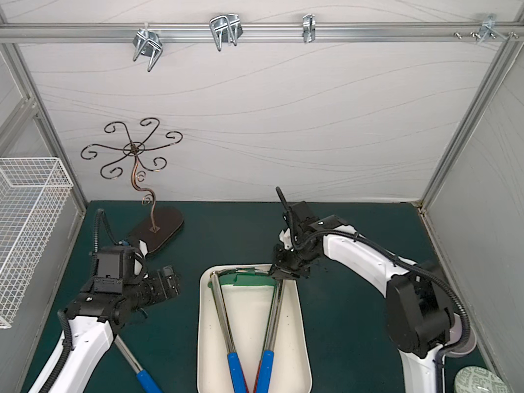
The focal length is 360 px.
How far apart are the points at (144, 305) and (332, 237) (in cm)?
38.9
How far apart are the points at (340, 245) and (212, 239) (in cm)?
51.6
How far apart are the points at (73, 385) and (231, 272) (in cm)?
56.7
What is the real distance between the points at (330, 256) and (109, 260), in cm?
41.5
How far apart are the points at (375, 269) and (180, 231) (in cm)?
70.7
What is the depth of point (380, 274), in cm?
59.2
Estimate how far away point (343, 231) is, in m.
0.697
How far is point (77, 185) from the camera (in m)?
1.180
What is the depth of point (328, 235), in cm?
69.7
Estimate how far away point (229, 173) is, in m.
1.165
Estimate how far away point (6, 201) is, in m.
0.803
